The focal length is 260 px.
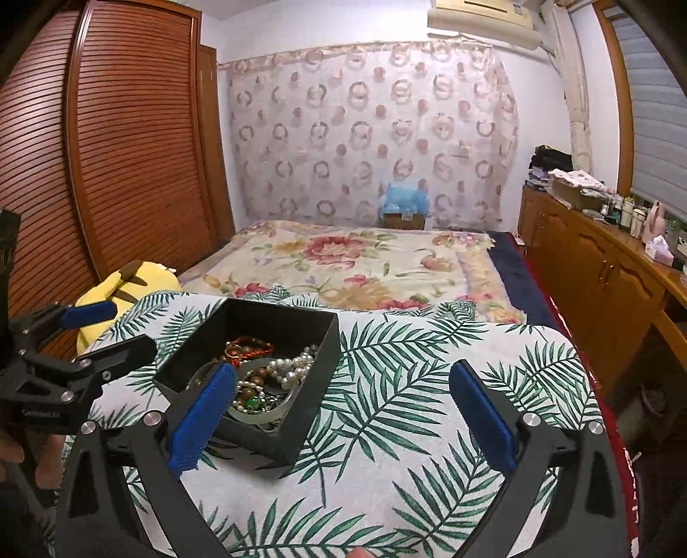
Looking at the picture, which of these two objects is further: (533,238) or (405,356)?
(533,238)

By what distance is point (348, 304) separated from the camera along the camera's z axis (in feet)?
2.65

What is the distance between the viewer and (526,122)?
1345 millimetres

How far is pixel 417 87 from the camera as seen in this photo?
1.45m

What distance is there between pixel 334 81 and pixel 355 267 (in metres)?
1.56

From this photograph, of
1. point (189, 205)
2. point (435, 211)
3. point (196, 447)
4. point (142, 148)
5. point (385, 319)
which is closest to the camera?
point (196, 447)

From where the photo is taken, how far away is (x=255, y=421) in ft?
0.60

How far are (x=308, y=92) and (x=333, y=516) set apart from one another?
2.24 meters

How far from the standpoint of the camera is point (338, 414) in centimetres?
20.8

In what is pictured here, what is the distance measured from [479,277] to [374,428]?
0.90 m

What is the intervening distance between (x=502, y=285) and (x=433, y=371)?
0.81 m

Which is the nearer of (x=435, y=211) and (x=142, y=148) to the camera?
(x=142, y=148)

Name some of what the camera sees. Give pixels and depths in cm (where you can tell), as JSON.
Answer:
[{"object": "box", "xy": [313, 404], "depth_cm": 19.6}, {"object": "louvred wardrobe", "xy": [107, 150]}, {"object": "jewelry", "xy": [266, 378], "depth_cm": 23.6}]

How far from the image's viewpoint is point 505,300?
78.3 centimetres

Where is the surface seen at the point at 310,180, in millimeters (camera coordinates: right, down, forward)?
(-253, -876, 1989)

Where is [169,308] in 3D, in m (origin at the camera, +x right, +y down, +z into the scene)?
(-0.277, 0.031, 0.359)

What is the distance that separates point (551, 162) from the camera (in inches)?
50.09

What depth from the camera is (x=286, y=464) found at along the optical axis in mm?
167
